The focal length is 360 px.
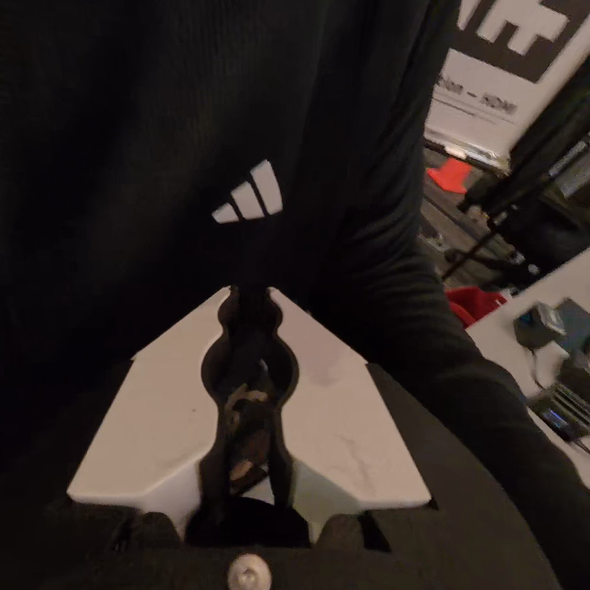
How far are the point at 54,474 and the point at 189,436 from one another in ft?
0.08

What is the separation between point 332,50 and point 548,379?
72.0cm

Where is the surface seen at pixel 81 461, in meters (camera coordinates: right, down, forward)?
(-0.041, 0.032, 0.061)

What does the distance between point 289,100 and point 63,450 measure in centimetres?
13.3

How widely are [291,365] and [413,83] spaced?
0.538ft

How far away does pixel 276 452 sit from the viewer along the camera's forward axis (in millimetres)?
72

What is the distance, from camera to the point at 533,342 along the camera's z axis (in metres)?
0.73

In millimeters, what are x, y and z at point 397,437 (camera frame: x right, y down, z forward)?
(21, 30, 76)

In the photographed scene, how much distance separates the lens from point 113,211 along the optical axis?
0.11 metres

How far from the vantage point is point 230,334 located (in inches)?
4.83

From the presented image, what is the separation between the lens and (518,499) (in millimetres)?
171

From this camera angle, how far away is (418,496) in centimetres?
6.5

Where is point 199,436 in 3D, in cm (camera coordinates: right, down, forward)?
(-2.0, 2.9, 7.0)

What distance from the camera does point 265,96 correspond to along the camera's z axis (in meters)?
0.13

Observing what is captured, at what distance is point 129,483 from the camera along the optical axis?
0.06 m

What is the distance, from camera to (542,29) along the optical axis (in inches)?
17.96
